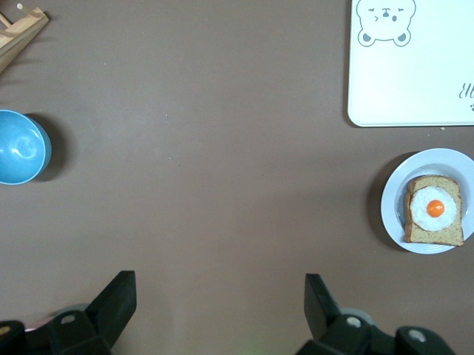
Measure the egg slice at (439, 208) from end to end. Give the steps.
Actual size ≈ 9.0 cm
Edge pixels: (410, 208), (456, 208)
Size in the image = 456 - 410 = 46 px
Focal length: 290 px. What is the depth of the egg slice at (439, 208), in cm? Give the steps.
Depth = focal length × actual size / size in the image = 290 × 9.0 / 46 = 56.7 cm
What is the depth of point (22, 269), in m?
0.60
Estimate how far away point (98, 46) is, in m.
0.54
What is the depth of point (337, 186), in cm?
59.9
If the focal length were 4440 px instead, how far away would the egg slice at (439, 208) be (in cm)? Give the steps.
Depth = focal length × actual size / size in the image = 4440 × 9.0 / 46 = 868.7 cm
